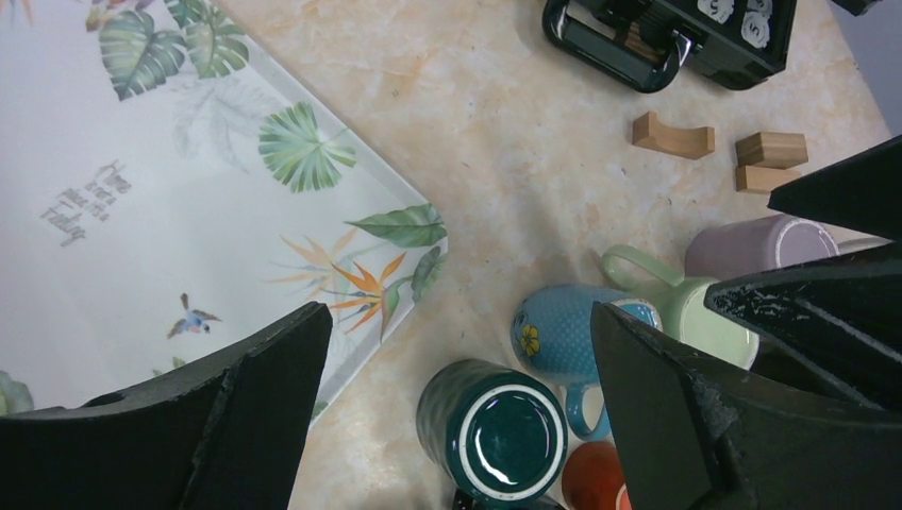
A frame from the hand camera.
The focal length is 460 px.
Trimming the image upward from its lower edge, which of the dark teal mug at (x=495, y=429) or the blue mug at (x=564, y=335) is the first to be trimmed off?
The dark teal mug
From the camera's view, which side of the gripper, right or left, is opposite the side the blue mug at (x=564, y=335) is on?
Left
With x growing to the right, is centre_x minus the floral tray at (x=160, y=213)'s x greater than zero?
Yes
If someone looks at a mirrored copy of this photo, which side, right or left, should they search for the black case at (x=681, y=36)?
Left
